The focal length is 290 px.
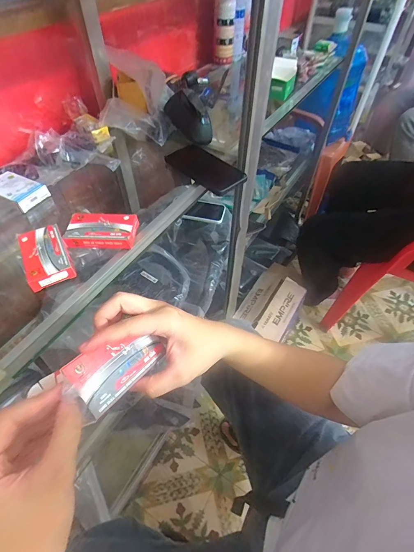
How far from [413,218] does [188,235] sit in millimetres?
635

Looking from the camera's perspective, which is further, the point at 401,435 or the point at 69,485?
the point at 401,435

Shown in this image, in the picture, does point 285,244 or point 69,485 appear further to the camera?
point 285,244

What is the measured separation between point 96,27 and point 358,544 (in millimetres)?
868

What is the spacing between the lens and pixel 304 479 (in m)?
0.45

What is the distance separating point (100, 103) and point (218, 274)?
493mm

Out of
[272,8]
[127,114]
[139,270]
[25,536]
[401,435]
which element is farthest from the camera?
[139,270]

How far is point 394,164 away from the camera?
1.05 m

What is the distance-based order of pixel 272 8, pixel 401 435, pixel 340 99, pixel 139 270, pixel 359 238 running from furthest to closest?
pixel 340 99 → pixel 359 238 → pixel 139 270 → pixel 272 8 → pixel 401 435

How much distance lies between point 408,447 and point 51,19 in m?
0.91

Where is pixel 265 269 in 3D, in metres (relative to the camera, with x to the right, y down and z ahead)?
(0.264, -0.031, 1.303)

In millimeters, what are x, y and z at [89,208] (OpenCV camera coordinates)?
(-342, -198, 841)

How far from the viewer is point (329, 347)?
1.20m

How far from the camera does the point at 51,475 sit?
20.5 centimetres

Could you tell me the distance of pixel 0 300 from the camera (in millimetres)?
736

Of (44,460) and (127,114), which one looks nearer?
(44,460)

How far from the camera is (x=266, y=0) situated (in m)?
0.39

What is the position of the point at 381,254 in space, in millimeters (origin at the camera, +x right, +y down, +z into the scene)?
(605, -73, 1002)

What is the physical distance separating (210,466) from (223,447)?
70mm

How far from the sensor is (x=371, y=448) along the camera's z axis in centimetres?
31.4

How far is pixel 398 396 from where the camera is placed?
0.31m

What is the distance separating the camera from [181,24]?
1039 millimetres

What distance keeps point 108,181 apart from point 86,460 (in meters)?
0.81
